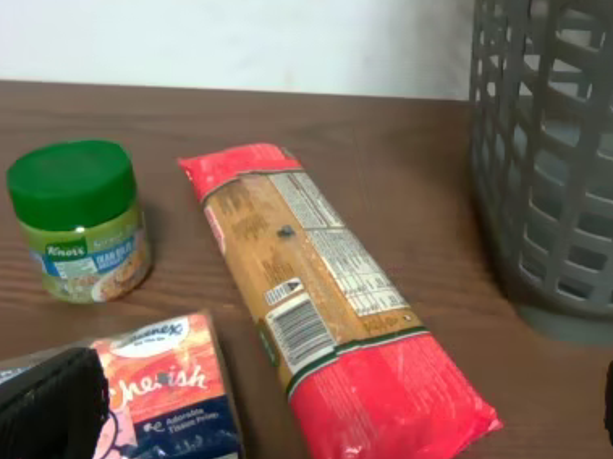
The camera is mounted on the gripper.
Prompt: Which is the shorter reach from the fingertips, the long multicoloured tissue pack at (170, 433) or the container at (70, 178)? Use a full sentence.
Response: Between the long multicoloured tissue pack at (170, 433) and the container at (70, 178), the closer to the fingers is the long multicoloured tissue pack.

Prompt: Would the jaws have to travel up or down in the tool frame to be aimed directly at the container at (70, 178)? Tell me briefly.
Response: You'd move down.

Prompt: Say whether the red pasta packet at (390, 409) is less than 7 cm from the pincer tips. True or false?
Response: False

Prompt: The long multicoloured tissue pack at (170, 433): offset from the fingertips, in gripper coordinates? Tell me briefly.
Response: You'd move 7.1 cm left, 10.0 cm down and 6.9 cm forward.

